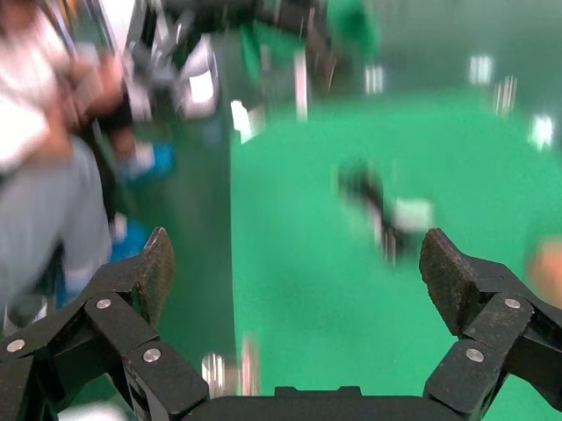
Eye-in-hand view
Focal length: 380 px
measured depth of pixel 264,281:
0.476 meters
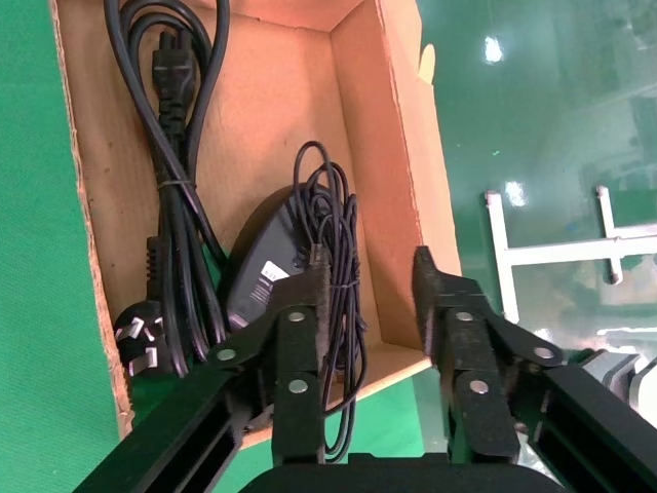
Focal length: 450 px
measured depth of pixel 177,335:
0.206 meters
